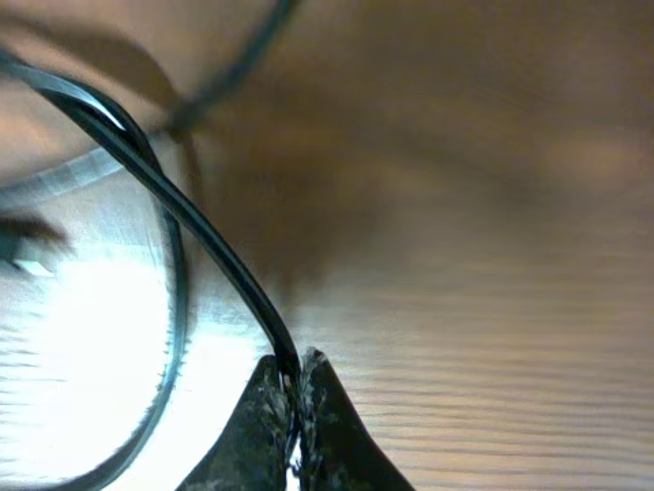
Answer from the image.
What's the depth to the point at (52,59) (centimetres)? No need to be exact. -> 10 centimetres.
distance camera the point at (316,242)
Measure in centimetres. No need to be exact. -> 12 centimetres.
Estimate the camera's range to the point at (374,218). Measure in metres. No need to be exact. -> 0.12 metres.
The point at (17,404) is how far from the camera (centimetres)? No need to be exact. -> 11 centimetres.
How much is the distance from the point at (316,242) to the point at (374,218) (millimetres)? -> 16 millimetres.
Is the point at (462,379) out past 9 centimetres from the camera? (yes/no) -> Yes.
